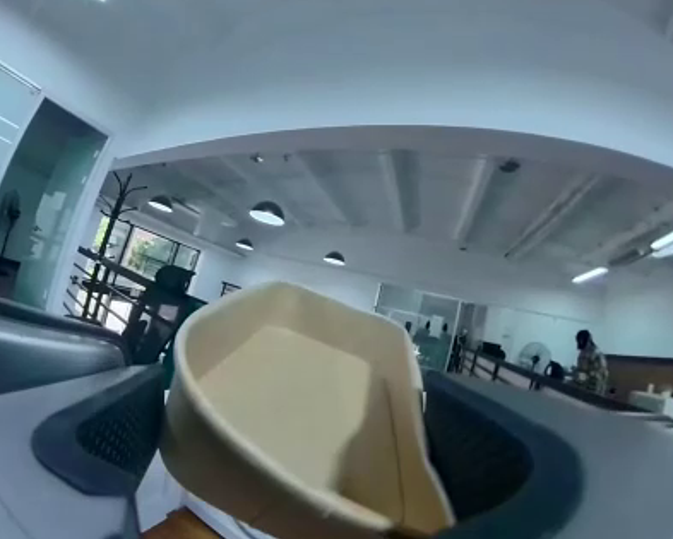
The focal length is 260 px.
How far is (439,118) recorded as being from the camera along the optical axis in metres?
1.180

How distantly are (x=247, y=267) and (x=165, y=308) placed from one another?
5732mm

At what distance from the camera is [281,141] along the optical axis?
157.7cm

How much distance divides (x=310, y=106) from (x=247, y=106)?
22.78 inches

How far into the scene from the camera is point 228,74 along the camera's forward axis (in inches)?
74.16

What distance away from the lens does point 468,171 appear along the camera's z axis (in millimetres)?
3746

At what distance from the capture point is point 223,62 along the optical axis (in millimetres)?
1970

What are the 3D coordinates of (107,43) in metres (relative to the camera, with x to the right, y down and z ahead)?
(-2.581, -2.675, 1.655)

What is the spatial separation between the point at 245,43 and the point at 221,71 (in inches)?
15.57

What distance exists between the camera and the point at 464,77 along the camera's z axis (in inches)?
47.00

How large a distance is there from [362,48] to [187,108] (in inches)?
66.73

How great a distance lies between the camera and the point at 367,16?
1.535m

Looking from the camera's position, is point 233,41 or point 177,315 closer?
point 177,315

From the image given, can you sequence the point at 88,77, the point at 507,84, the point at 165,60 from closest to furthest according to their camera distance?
the point at 507,84 → the point at 88,77 → the point at 165,60

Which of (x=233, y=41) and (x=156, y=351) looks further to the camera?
(x=233, y=41)

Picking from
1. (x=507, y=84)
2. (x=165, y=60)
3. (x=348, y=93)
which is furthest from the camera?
(x=165, y=60)

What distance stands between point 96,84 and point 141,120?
2.360 feet

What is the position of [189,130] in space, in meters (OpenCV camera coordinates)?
(-1.245, -1.208, 1.834)

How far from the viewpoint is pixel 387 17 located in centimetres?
146.7

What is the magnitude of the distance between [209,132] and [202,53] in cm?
155.8

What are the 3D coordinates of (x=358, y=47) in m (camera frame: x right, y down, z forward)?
(0.216, -1.546, 1.482)

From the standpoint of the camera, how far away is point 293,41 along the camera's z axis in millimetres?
1716
